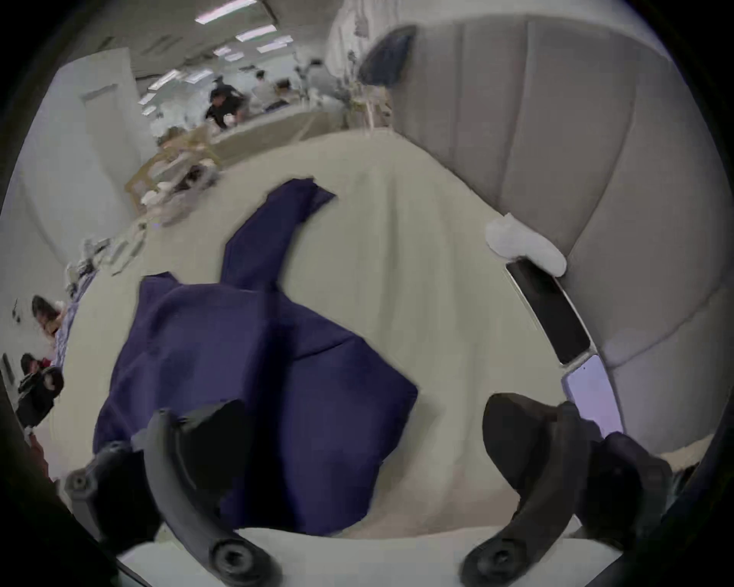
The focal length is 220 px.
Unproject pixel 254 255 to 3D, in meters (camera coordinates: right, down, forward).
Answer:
(-0.155, -0.054, 0.269)

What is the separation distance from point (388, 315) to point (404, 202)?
0.20 m

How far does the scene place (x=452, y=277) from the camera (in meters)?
0.24

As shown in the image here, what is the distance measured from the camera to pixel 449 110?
0.33 m

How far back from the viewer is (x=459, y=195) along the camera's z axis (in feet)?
1.05

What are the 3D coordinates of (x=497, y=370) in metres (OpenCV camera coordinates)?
(0.127, 0.074, 0.178)

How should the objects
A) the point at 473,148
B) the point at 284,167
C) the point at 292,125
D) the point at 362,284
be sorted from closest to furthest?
the point at 362,284 < the point at 473,148 < the point at 284,167 < the point at 292,125

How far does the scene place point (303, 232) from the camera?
29.5 cm

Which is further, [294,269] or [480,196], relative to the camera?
[480,196]

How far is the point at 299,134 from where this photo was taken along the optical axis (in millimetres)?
1429

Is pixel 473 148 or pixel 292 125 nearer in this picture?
pixel 473 148

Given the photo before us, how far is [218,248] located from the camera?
0.983ft

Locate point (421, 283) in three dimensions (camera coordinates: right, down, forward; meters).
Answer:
(0.060, -0.012, 0.236)

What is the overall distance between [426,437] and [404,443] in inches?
0.77

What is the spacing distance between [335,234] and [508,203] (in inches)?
11.14

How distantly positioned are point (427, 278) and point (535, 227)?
7.58 inches

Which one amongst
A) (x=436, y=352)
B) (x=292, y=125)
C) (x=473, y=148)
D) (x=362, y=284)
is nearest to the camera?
(x=436, y=352)

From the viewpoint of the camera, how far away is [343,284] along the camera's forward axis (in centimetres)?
24.3

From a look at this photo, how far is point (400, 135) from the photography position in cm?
50.0

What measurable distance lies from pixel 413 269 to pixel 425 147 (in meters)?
0.40

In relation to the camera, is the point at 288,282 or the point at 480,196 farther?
the point at 480,196

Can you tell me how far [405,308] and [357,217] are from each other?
0.16 metres

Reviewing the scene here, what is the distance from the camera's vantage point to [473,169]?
34.5cm
